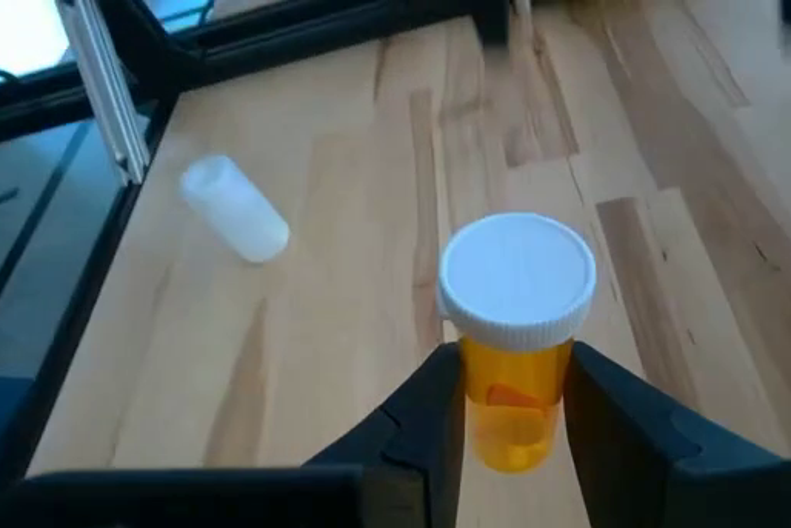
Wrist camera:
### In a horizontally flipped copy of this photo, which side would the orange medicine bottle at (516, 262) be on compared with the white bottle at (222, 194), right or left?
left

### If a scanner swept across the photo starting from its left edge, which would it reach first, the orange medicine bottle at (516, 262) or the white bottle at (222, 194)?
the white bottle

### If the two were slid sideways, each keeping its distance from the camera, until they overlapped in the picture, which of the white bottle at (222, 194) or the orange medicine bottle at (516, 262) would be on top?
the orange medicine bottle

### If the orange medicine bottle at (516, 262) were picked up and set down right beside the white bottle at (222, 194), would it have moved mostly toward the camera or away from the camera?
away from the camera

